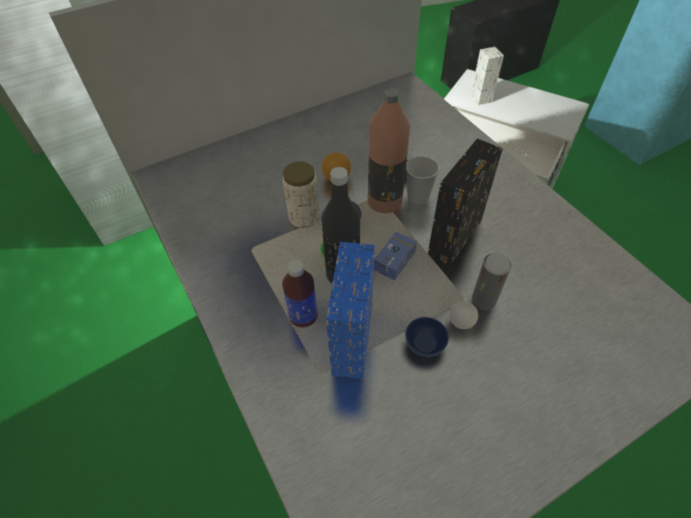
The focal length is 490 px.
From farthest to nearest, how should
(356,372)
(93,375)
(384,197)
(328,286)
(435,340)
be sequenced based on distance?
(93,375) > (384,197) > (328,286) > (435,340) > (356,372)

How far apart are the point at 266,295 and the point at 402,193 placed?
40.9 cm

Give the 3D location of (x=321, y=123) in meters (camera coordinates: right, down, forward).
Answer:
(-0.069, -0.395, 1.446)

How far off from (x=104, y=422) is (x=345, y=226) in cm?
127.5

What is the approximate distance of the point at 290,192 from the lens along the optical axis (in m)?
1.10

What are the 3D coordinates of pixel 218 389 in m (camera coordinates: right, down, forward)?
(-0.449, 0.465, 1.755)

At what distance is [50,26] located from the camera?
1499mm

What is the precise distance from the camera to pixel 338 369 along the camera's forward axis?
937 millimetres

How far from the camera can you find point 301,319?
100.1cm

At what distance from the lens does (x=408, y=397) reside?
93.4 cm

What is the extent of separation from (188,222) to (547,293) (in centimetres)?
85.3

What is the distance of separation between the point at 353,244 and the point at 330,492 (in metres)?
0.42

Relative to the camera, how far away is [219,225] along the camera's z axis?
47.61 inches

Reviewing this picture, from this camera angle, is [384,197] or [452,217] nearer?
[452,217]

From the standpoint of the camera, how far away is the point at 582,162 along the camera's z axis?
2.44m

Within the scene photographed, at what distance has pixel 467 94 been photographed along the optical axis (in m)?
2.10

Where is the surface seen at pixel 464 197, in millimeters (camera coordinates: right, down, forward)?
(228, -119, 951)

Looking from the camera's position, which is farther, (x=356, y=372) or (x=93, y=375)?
(x=93, y=375)

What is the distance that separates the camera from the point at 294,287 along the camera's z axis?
92.6 cm

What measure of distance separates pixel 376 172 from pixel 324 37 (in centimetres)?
48.3

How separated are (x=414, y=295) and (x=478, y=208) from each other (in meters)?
0.24

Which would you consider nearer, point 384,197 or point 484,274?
point 484,274

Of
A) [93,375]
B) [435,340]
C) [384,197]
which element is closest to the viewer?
[435,340]
